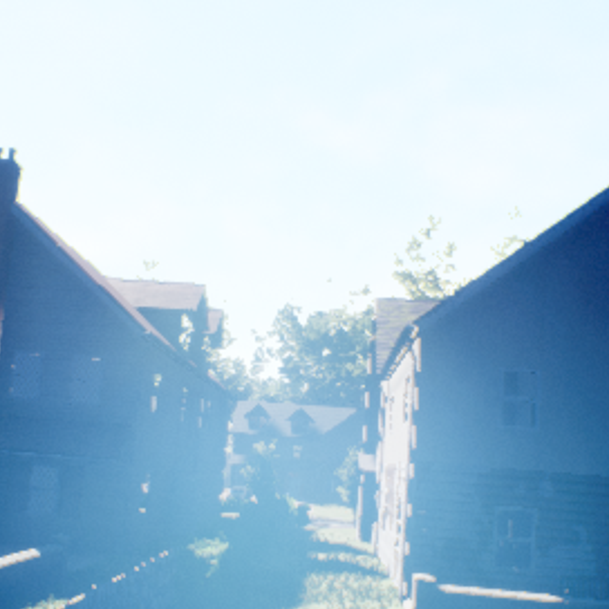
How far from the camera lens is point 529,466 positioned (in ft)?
58.7

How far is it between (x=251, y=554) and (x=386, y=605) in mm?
6071

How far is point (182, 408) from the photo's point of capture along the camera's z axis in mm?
30105

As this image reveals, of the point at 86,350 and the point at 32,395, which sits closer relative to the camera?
the point at 86,350

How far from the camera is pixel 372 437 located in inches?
1279

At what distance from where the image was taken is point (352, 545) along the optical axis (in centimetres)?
2902

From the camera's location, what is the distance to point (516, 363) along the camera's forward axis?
18.5 metres

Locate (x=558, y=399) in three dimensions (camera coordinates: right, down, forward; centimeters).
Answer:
(641, 250, 1826)

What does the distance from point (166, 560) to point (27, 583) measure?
3495 millimetres

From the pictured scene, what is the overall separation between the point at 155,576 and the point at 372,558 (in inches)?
548

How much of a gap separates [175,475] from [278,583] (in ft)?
36.2

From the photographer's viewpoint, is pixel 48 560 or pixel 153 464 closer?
pixel 48 560

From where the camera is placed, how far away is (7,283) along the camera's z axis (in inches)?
911

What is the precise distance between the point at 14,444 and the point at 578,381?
52.4 feet

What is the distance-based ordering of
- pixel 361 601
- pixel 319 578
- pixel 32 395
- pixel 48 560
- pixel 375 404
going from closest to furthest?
1. pixel 48 560
2. pixel 361 601
3. pixel 319 578
4. pixel 32 395
5. pixel 375 404

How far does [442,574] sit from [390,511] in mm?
5523

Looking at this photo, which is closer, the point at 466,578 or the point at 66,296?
the point at 466,578

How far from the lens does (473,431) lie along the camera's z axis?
1815 cm

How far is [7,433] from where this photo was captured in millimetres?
21275

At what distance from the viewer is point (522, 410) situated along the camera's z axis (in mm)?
22300

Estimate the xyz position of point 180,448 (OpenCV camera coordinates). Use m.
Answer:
(-5.19, 6.12, 29.17)

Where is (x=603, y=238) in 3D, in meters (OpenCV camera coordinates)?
(7.72, -1.59, 19.19)

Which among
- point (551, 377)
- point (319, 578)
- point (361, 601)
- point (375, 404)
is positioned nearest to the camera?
point (361, 601)
